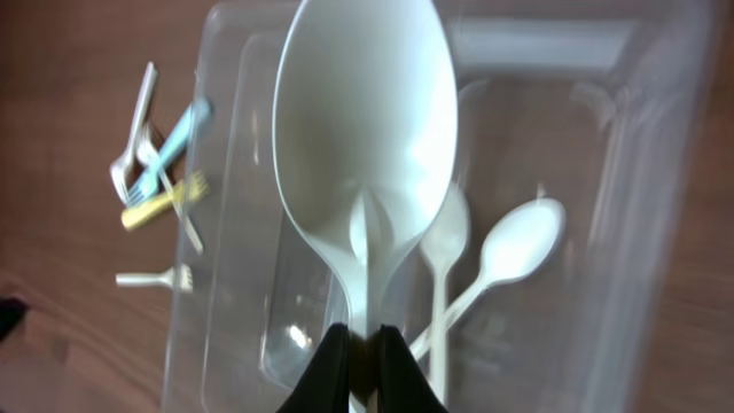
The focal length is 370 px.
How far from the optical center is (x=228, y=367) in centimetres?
36.3

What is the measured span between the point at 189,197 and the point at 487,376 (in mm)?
318

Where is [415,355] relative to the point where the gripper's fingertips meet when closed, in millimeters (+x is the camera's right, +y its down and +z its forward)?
(39, 78, 184)

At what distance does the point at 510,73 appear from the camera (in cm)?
24.5

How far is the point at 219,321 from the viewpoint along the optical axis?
36.6cm

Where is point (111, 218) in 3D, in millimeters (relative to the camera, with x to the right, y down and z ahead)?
(-299, 16, 438)

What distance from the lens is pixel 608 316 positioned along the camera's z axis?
226mm

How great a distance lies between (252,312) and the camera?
0.348 metres

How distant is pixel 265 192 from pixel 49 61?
0.403m

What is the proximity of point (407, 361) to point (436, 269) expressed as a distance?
0.205 meters

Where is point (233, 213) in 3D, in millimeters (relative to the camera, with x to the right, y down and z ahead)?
(-124, 8, 354)

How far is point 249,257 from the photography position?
0.347 m

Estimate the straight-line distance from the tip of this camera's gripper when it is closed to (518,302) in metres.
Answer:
0.187

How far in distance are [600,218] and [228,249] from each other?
12.09 inches

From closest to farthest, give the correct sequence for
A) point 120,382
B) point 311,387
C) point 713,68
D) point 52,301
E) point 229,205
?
1. point 311,387
2. point 713,68
3. point 229,205
4. point 120,382
5. point 52,301

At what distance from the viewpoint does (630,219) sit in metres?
0.220

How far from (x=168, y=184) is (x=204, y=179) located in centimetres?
5.3

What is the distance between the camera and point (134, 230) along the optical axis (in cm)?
42.1

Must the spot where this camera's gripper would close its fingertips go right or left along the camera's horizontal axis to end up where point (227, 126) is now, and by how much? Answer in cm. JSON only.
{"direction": "left", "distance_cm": 13.0}

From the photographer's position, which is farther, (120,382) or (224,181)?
(120,382)

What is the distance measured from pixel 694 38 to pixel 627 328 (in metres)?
0.170

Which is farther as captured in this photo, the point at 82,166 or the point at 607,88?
the point at 82,166

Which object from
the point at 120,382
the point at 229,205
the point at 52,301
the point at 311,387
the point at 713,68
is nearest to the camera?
the point at 311,387

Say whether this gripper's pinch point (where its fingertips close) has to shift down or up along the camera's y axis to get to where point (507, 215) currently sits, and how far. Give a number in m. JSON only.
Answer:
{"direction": "up", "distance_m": 0.028}

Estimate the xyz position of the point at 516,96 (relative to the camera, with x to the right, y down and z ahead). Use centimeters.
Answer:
(10.1, -7.1, 24.5)

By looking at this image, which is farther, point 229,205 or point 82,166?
point 82,166

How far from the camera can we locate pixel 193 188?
1.236 ft
